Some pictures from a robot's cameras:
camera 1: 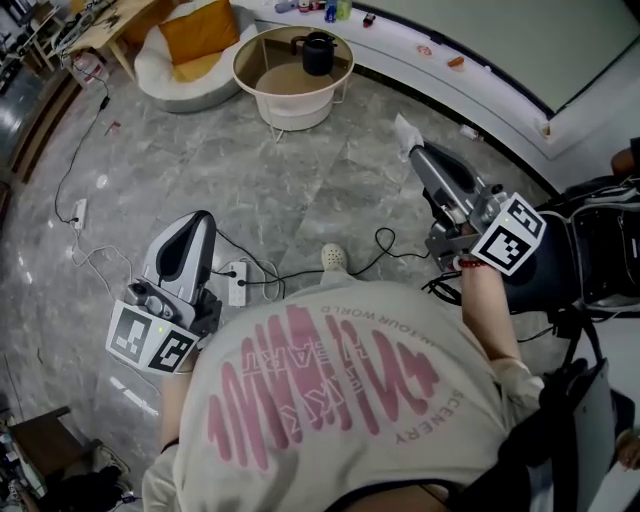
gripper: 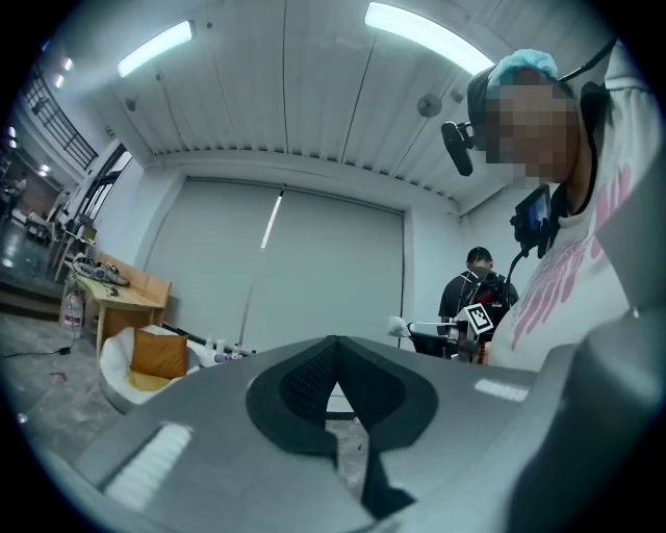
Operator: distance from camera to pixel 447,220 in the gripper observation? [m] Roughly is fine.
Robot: 2.1
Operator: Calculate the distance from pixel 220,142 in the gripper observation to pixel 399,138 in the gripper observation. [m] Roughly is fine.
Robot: 2.4
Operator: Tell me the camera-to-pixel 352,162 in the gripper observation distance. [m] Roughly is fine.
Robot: 1.9
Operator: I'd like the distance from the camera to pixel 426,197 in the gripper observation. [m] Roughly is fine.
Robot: 2.1
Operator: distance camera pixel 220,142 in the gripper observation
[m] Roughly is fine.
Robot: 1.6
